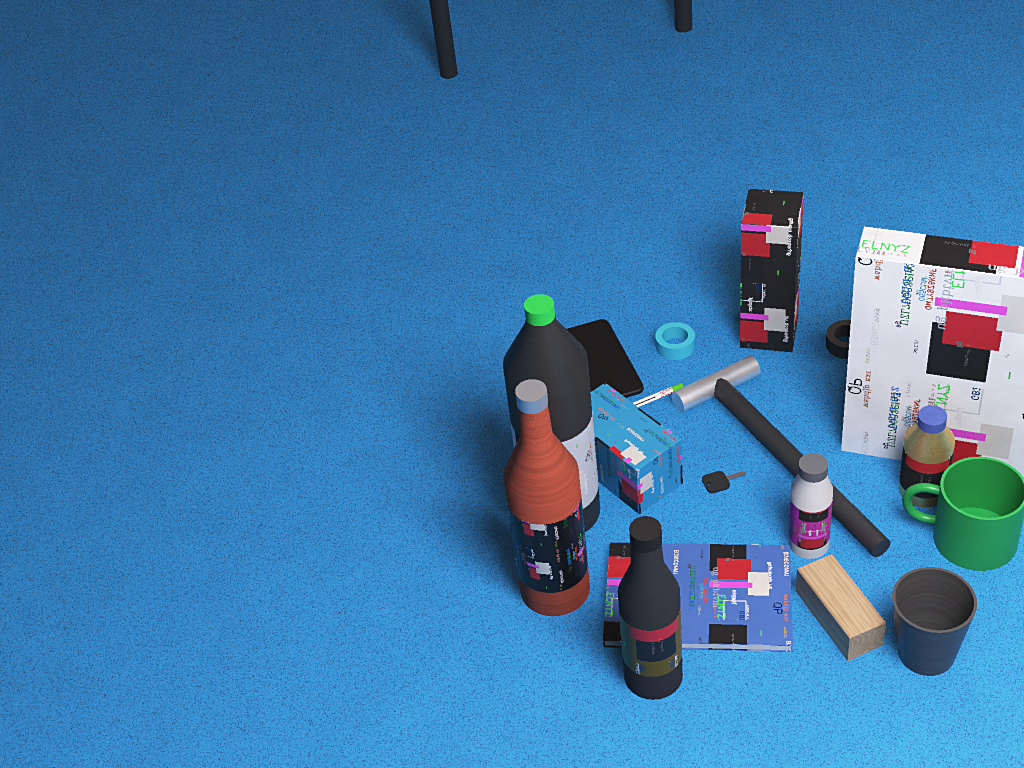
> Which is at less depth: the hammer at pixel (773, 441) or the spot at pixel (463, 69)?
the hammer at pixel (773, 441)
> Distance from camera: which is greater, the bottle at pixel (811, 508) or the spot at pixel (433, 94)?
the spot at pixel (433, 94)
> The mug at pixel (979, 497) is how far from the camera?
about 5.6 ft
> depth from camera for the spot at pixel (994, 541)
about 5.3 ft
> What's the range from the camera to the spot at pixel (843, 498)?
about 5.6 ft
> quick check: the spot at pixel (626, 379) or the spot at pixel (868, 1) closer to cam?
the spot at pixel (626, 379)
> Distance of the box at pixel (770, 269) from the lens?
about 6.0 ft
